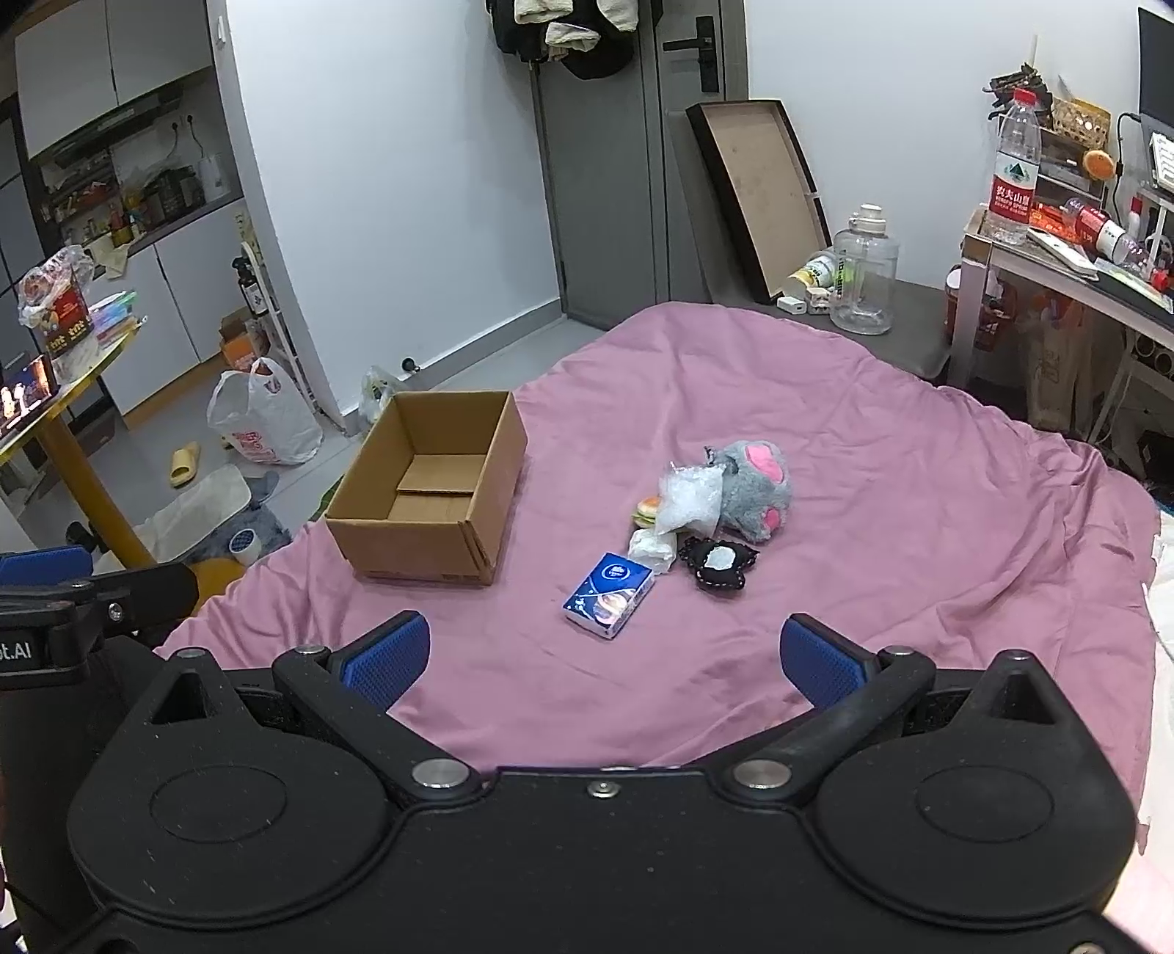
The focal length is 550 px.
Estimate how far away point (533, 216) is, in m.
1.699
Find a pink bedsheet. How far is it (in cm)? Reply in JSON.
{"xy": [943, 528], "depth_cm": 48.7}
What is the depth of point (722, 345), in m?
0.782
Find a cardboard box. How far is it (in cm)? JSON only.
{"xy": [422, 501], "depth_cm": 60.9}
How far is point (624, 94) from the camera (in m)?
1.253
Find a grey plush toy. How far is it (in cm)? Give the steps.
Position in the image: (756, 485)
Opposite edges: (744, 441), (762, 542)
Size in the image = sqrt((762 - 744)^2 + (542 - 441)^2) = 103 px
Real size: about 9.7 cm
Depth = focal length * real size / size in the image = 550 * 9.7 / 103 = 51.8 cm
